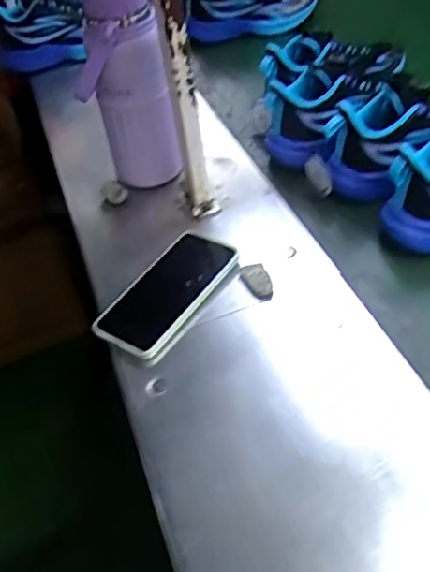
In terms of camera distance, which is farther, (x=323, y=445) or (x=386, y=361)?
(x=386, y=361)

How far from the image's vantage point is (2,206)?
4.174 ft

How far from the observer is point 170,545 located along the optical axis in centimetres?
45.5

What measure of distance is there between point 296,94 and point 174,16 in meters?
0.255

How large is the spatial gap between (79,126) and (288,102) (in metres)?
0.311

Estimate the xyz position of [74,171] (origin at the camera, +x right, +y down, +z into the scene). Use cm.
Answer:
(-18.4, -14.9, 80.0)

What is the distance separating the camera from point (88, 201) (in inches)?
30.16

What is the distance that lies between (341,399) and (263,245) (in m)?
0.201

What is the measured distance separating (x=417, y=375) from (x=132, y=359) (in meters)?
0.255

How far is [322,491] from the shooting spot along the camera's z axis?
474mm

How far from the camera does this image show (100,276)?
640mm

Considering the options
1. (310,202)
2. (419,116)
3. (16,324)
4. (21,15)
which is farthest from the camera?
(16,324)

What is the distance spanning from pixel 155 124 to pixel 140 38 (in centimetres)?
11.4

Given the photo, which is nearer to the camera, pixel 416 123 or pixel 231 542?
pixel 231 542

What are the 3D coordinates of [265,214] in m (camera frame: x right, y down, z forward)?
(0.056, -0.080, 0.695)

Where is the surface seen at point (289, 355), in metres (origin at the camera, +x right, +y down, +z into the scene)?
(0.068, 0.063, 0.565)

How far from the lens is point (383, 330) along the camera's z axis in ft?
1.916

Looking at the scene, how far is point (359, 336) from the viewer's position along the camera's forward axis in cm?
57.6

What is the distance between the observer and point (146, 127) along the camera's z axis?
73.3 cm

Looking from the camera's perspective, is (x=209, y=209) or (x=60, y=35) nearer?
(x=209, y=209)

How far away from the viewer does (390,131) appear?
68.4 centimetres

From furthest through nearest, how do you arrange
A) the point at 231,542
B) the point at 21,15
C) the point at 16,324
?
the point at 16,324 > the point at 21,15 > the point at 231,542

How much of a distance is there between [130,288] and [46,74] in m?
0.613
